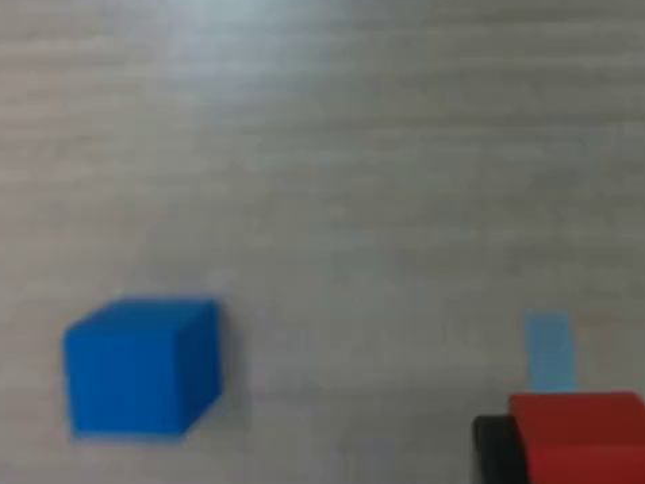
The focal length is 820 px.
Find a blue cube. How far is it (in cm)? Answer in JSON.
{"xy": [141, 357], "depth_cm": 17.7}
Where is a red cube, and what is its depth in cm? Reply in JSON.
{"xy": [598, 448], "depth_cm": 14.0}
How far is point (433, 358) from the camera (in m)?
0.199
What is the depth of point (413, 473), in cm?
20.5
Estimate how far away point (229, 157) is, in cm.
19.6
